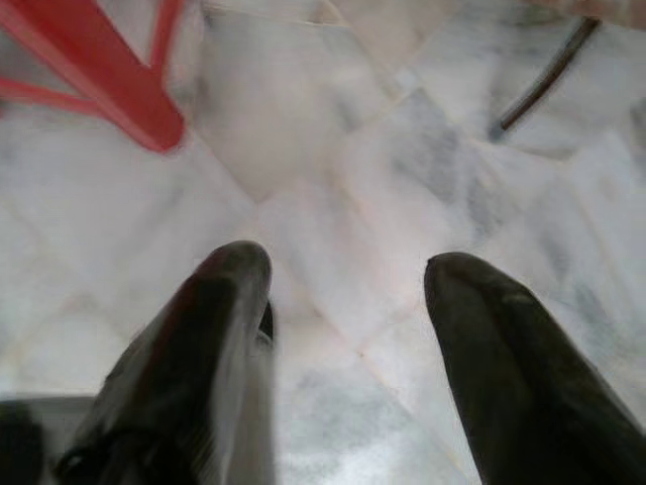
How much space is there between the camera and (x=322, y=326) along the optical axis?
2.085ft

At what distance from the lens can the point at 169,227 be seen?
0.635 m

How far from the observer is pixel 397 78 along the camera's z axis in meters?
0.666

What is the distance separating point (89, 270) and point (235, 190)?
10.24 inches

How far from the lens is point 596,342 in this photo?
65.8 cm

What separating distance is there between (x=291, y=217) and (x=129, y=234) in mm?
255

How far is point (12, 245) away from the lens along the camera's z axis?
0.631m

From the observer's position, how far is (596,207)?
2.202 ft

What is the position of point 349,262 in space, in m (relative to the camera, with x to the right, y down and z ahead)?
(0.044, 0.034, 0.644)

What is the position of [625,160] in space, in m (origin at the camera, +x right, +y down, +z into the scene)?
(0.520, -0.139, 0.686)

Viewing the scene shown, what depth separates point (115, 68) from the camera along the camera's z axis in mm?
454

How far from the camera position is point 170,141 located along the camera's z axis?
61.9 centimetres

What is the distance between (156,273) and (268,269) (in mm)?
586

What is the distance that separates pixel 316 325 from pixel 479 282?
0.572m

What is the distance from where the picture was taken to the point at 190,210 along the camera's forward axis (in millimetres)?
637

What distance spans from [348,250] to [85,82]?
0.412 m

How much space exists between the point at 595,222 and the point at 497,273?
0.723 m

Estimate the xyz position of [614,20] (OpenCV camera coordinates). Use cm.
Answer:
(31.3, -23.6, 43.0)
